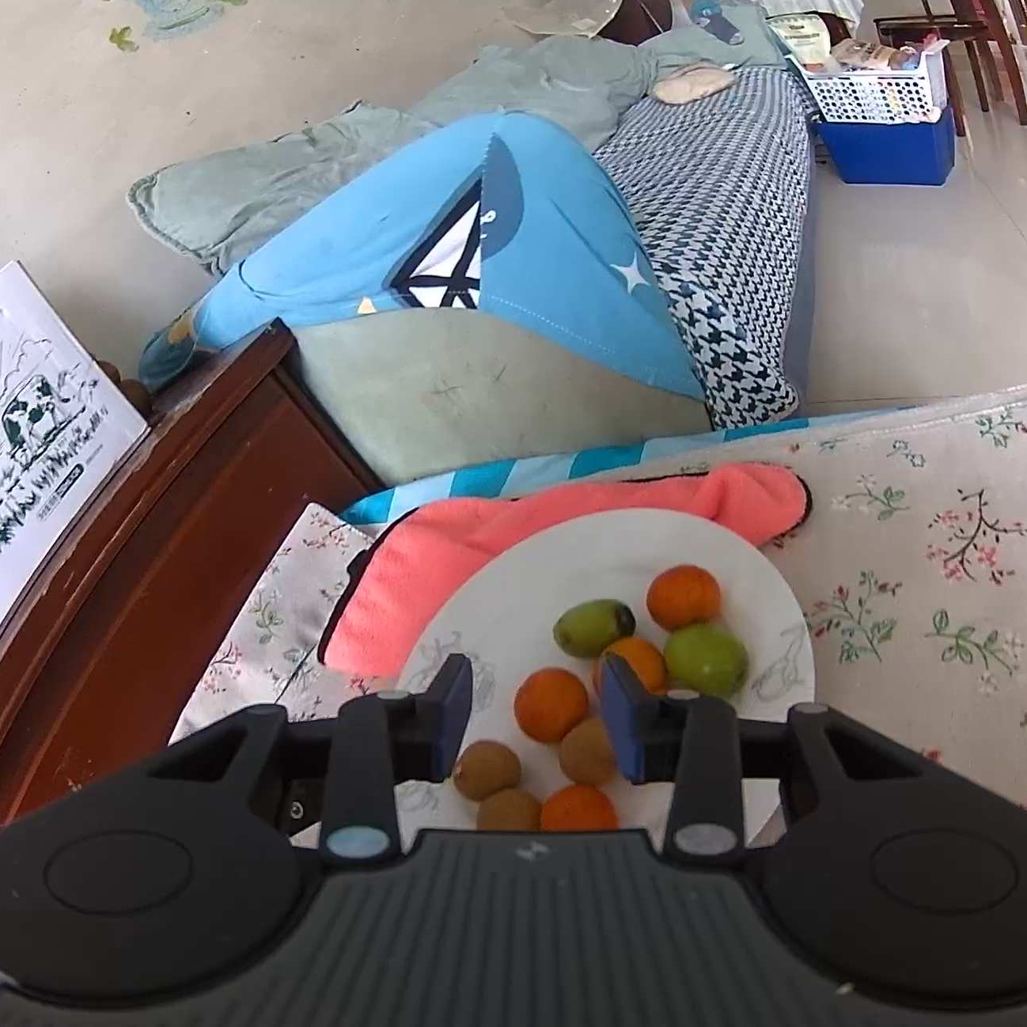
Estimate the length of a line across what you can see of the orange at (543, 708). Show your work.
Actual size ~ 3.3 cm
Opposite edges: (522, 729), (578, 677)
Apparent size = sqrt((578 - 522)**2 + (729 - 677)**2) = 76 px
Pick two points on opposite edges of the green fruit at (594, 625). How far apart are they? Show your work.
Actual size ~ 3.5 cm
Opposite edges: (559, 647), (626, 606)
Apparent size = sqrt((626 - 559)**2 + (647 - 606)**2) = 79 px
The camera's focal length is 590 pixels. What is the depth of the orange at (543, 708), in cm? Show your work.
Distance from the camera = focal length * actual size / apparent size = 590 * 3.3 / 76 = 25.6 cm
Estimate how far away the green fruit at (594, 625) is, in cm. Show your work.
Distance from the camera = focal length * actual size / apparent size = 590 * 3.5 / 79 = 26.1 cm
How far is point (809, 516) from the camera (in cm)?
27.6
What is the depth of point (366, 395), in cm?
47.7
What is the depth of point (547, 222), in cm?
30.4
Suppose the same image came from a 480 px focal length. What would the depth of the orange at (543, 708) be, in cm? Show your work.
Distance from the camera = focal length * actual size / apparent size = 480 * 3.3 / 76 = 20.8 cm
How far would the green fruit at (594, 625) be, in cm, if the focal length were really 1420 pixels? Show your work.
Distance from the camera = focal length * actual size / apparent size = 1420 * 3.5 / 79 = 62.9 cm
